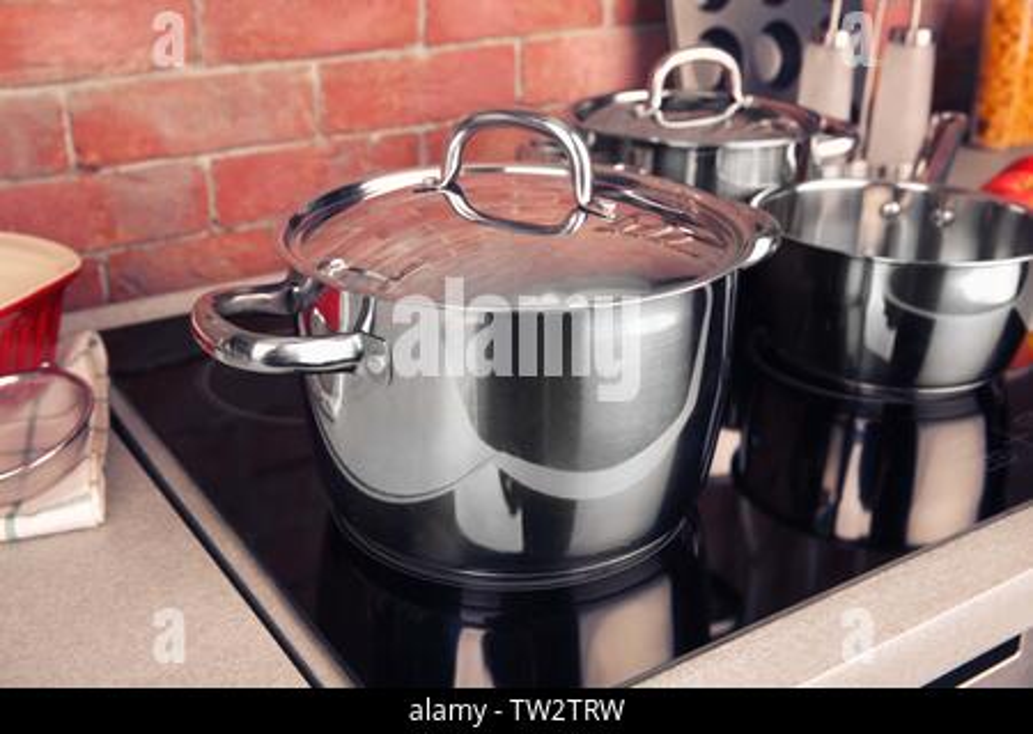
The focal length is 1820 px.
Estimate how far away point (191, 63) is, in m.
1.177
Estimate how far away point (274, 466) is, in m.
1.004
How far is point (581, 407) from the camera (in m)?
0.825
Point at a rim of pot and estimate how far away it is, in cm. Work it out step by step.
Position in the image: (607, 173)
Edges: (290, 223), (777, 246)
Size in pixels = √((777 - 290)² + (246 - 223)²) = 488 px
True size ≈ 24.5 cm
Depth = focal length × true size / size in pixels = 1820 × 24.5 / 488 = 91.4 cm
